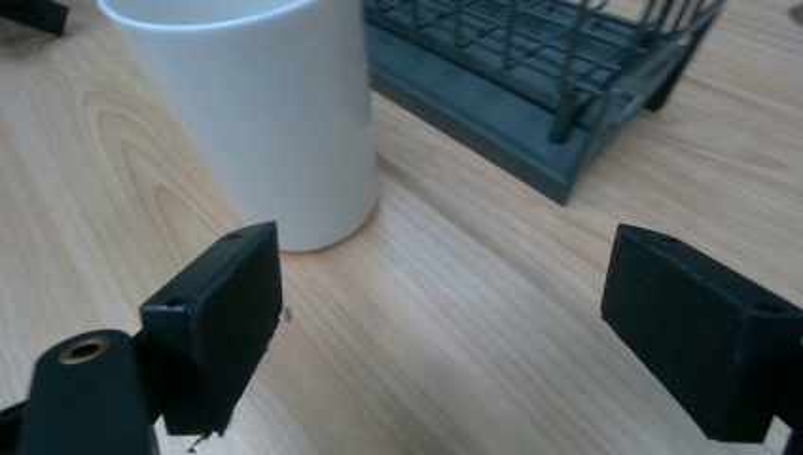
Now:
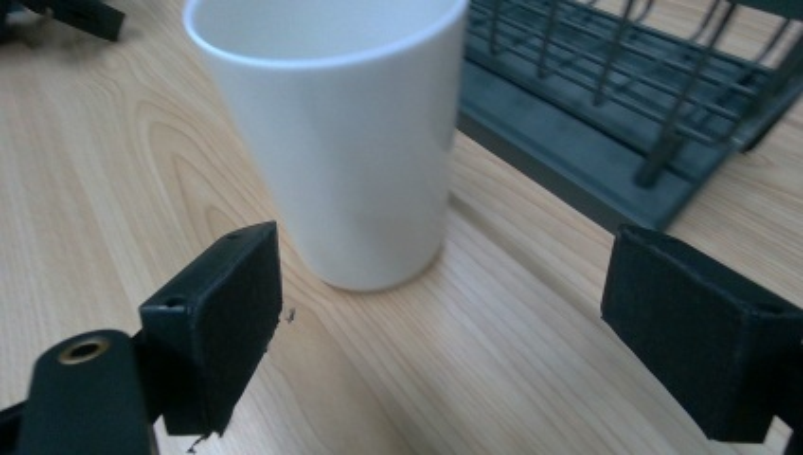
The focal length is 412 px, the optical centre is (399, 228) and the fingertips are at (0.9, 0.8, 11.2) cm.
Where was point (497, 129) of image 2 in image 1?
[425, 98]
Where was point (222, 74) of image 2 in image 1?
[137, 44]
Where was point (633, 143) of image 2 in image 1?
[547, 104]
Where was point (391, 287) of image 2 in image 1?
[328, 246]
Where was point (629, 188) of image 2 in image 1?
[545, 145]
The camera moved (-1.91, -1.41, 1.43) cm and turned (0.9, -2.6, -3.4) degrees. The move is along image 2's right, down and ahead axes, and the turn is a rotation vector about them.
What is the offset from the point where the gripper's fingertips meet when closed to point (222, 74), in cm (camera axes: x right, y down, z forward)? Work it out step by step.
Same point in image 1: (137, 44)
Lens distortion: small
Corrected for the turn = (137, 44) rotated by (-0.9, 2.6, 3.4) degrees = (175, 42)
Disparity in x = 175 - 222 = -47 px
Pixels from centre = 175 - 399 = -224 px
Depth = (focal length · move right - pixels from centre · move ahead) / disparity = (412 · (-1.91) - (-224) · 1.43) / (-47) = (-786.92 - (-320.32)) / (-47) = -466.6 / (-47) = 9.9 cm
Right of the camera = (x - centre x) · depth / focal length = (222 - 399) · 9.9 / 412 = -4.3 cm
Down from the camera = (y - centre y) · depth / focal length = (74 - 228) · 9.9 / 412 = -3.7 cm
From the fingertips = (right, down, depth) - fingertips = (-4.3, -3.7, 9.9) - (0.9, 0.8, 11.2) = (-5.2, -4.5, -1.3) cm
Is that point where the fingertips would close? no
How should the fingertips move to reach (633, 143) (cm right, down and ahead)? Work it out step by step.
Same point in image 1: (547, 104)
Lens distortion: small
Corrected for the turn = (547, 104) rotated by (-0.9, 2.6, 3.4) degrees = (575, 119)
Disparity in x = 575 - 633 = -58 px
Pixels from centre = 575 - 399 = 176 px
Depth = (focal length · move right - pixels from centre · move ahead) / disparity = (412 · (-1.91) - 176 · 1.43) / (-58) = (-786.92 - 251.68) / (-58) = -1038.6 / (-58) = 17.9 cm
Right of the camera = (x - centre x) · depth / focal length = (633 - 399) · 17.9 / 412 = 10.2 cm
Down from the camera = (y - centre y) · depth / focal length = (143 - 228) · 17.9 / 412 = -3.7 cm
From the fingertips = (right, down, depth) - fingertips = (10.2, -3.7, 17.9) - (0.9, 0.8, 11.2) = (9.3, -4.5, 6.7) cm
Is that point where the fingertips would close? no
